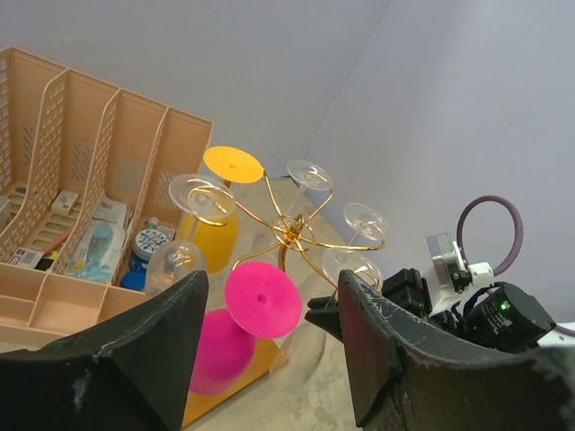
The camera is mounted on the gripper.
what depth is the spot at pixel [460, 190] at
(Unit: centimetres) 82.3 centimetres from the camera.
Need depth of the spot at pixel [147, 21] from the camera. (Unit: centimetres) I'd say 62.0 centimetres.
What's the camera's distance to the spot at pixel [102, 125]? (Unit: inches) Depth: 21.1 inches.
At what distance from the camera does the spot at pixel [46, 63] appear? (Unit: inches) The camera is 21.5 inches from the spot at pixel [46, 63].
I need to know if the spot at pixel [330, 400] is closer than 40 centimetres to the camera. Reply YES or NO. NO
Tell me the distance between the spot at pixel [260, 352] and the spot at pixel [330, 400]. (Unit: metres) Straight line: 0.157 metres.
